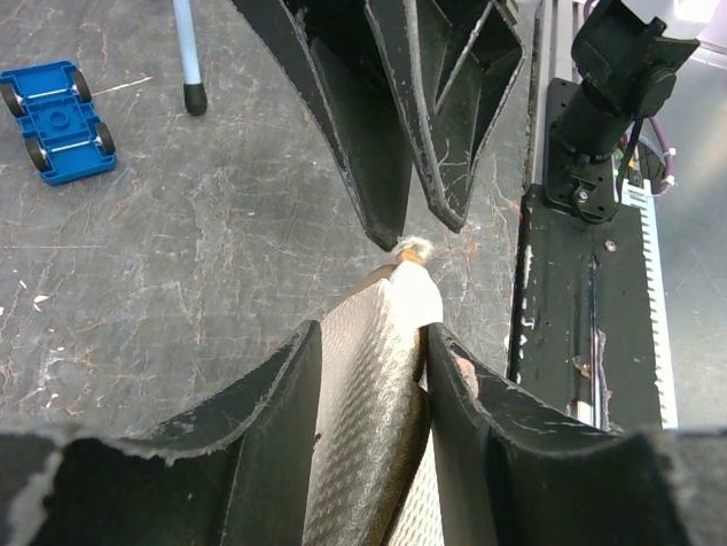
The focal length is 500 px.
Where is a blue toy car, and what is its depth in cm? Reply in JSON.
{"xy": [57, 104], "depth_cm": 39.0}
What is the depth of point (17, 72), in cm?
38.2
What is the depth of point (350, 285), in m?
0.386
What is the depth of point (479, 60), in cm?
18.4
